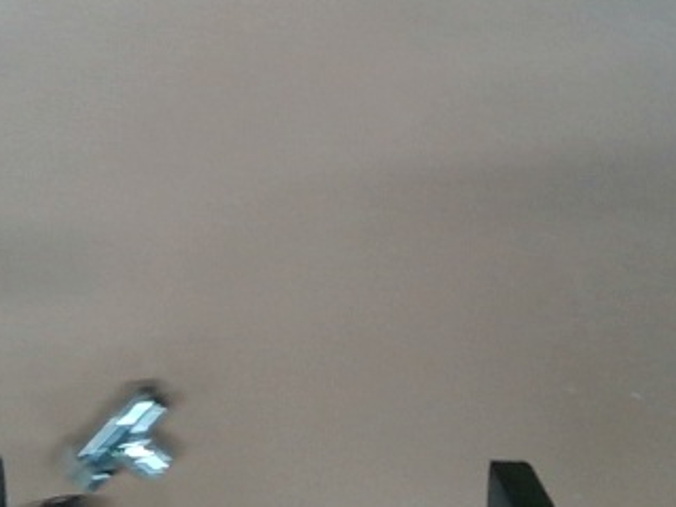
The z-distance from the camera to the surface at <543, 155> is 39.6cm.
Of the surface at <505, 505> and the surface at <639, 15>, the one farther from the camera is the surface at <639, 15>.
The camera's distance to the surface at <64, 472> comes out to 42.7cm.
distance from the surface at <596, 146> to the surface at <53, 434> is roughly 30.7cm
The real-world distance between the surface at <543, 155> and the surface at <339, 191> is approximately 10.0cm.
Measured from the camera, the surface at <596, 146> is 39.7cm away.
